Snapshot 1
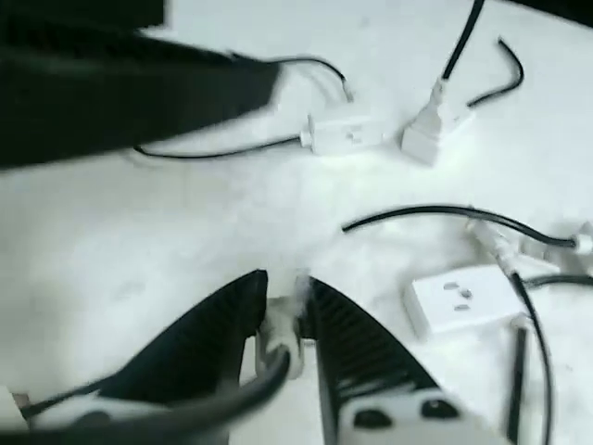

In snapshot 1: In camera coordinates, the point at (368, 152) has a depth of 30 cm.
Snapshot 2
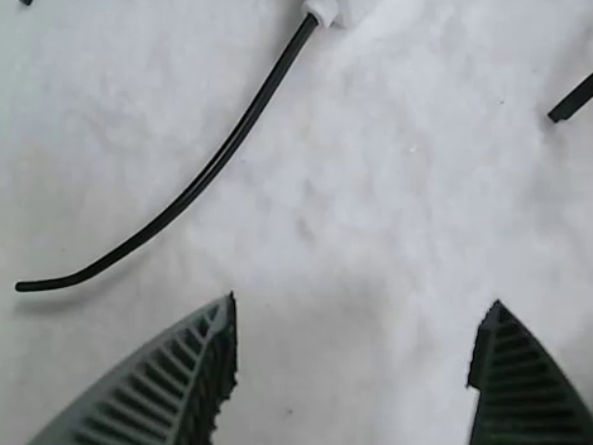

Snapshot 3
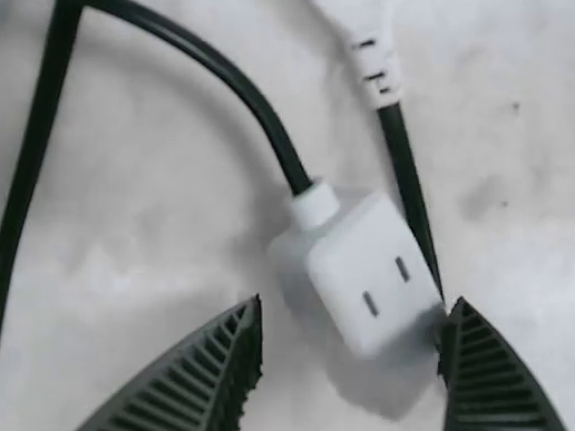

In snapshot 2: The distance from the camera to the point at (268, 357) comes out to 15 cm.
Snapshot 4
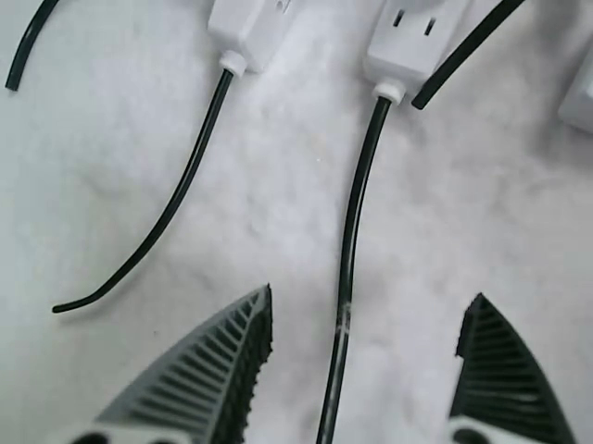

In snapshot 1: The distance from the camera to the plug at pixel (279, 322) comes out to 12 cm.
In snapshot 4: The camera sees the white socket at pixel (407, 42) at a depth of 14 cm.
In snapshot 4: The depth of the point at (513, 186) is 14 cm.
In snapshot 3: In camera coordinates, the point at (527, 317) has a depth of 13 cm.
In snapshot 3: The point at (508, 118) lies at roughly 11 cm from the camera.
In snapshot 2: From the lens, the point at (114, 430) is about 8 cm away.
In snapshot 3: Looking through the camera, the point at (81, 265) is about 13 cm away.
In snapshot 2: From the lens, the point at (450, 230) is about 16 cm away.
